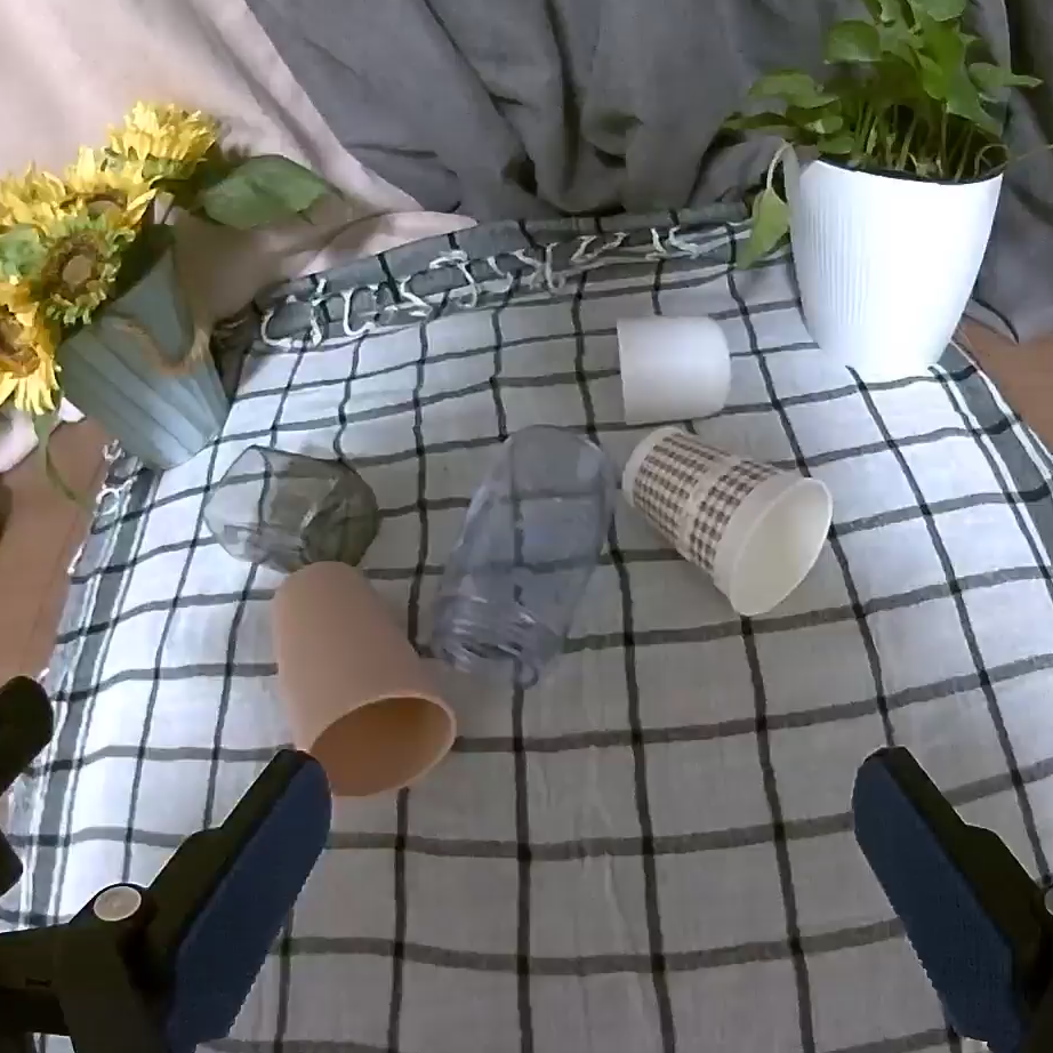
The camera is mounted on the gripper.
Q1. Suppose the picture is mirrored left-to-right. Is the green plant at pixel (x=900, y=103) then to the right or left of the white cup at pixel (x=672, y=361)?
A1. left

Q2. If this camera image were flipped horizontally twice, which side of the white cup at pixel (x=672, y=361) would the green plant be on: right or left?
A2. right

